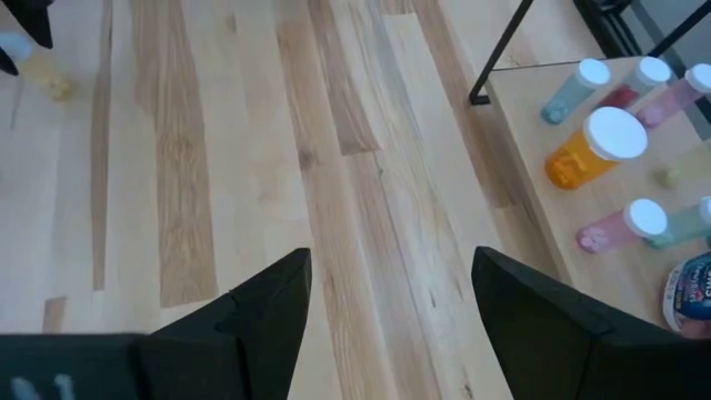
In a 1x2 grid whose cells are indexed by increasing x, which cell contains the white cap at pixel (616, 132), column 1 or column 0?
column 1
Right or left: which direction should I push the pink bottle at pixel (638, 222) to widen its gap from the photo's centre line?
right
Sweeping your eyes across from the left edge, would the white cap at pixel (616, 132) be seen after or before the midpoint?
after
